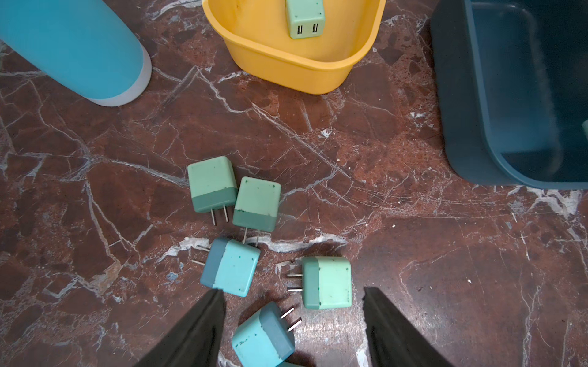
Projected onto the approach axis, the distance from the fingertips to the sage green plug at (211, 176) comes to 120 mm.
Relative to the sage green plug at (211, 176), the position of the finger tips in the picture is lower.
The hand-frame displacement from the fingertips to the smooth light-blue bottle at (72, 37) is 176 mm left, 111 mm up and 134 mm forward.
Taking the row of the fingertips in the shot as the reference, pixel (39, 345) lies below it.
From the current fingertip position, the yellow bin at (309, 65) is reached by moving 14 mm right, 92 mm up and 139 mm forward.
